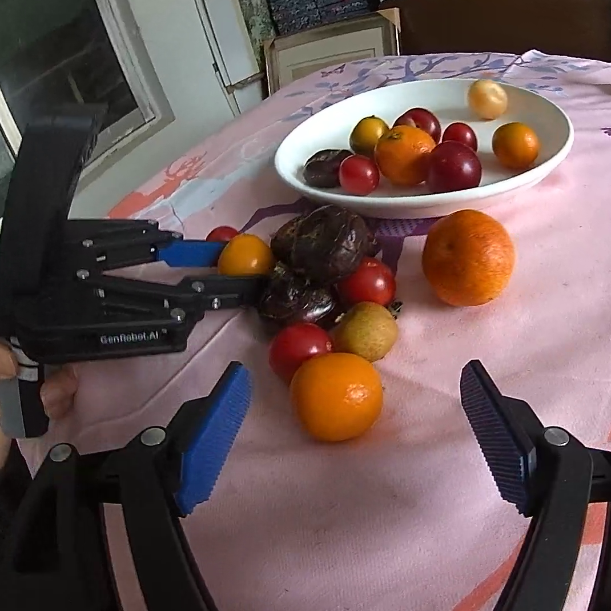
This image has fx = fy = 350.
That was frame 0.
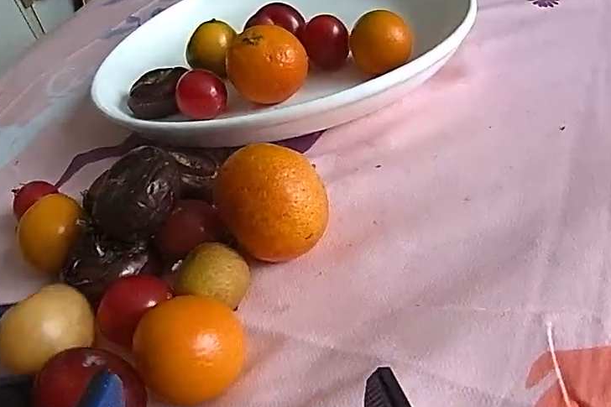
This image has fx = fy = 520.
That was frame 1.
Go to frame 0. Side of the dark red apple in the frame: right.
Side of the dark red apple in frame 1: left.
